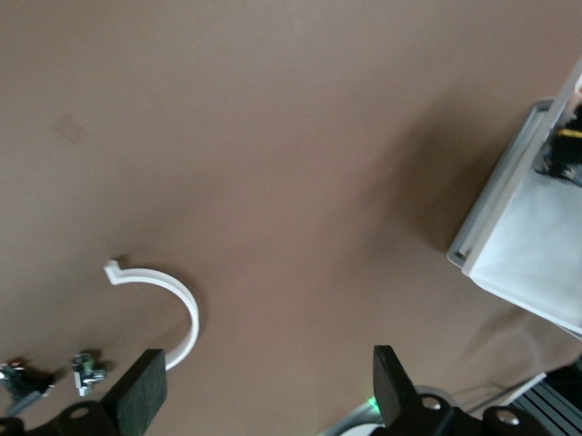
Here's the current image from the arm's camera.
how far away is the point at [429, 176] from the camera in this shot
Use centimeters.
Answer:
53.4 cm.
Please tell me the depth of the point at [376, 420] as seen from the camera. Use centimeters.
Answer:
67.8 cm.
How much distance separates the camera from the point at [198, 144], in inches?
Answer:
17.1 in.
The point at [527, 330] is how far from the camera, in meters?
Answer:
0.706 m.
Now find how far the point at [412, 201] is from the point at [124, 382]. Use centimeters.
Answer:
49.3 cm.
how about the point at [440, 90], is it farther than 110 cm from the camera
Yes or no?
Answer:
No.
